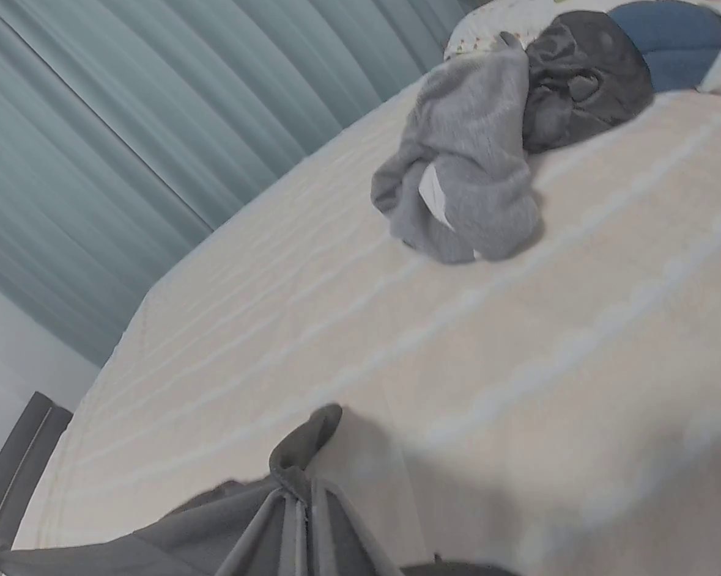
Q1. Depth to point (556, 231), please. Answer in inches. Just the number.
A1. 9.0

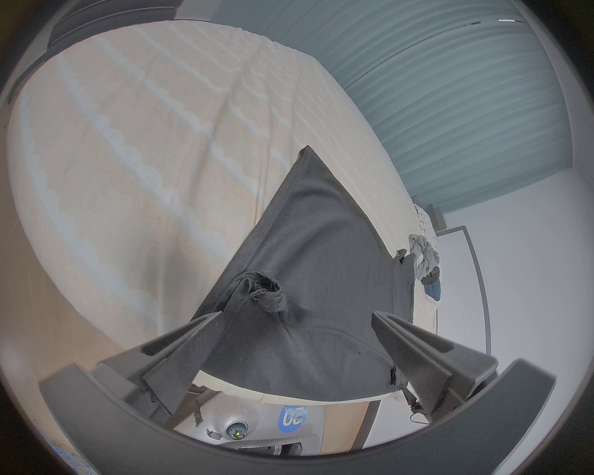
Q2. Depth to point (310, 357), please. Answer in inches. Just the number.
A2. 6.0

